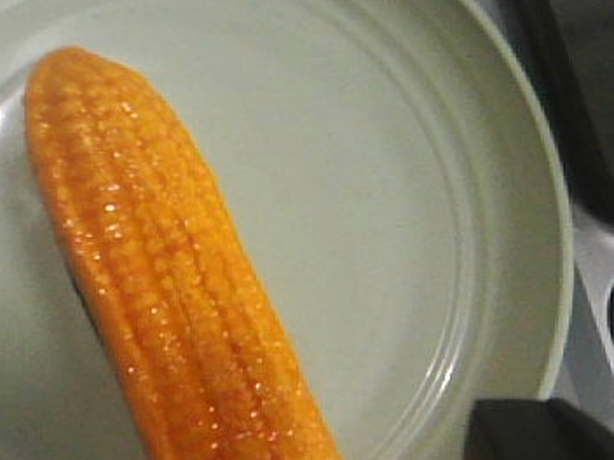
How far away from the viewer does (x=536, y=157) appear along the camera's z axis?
0.237m

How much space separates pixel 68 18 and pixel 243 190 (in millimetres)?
69

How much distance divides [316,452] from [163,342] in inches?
1.61

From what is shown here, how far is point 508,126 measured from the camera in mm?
242

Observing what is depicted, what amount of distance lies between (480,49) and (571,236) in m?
0.057

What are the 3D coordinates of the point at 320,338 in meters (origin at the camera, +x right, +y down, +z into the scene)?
(0.003, 0.029, 0.231)

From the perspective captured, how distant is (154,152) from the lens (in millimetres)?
196

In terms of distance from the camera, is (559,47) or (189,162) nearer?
(189,162)

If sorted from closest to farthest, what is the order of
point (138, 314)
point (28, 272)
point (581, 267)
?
point (138, 314) → point (28, 272) → point (581, 267)

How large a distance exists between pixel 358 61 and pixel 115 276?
0.108m

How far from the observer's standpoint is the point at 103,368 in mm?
214

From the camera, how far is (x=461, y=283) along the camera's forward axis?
240 millimetres

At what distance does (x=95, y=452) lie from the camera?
20.7 cm

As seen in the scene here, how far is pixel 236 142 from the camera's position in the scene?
24.2 centimetres

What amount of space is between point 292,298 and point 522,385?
0.062m

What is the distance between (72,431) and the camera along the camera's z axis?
207 mm

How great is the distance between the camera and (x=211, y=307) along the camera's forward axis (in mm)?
188

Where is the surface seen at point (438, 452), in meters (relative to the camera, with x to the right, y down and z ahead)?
(0.033, 0.056, 0.218)

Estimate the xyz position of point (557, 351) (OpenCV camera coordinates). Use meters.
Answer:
(0.062, 0.030, 0.219)

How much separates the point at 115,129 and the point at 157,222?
25mm

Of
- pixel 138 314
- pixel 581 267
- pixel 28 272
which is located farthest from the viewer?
pixel 581 267

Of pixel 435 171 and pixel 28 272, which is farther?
pixel 435 171
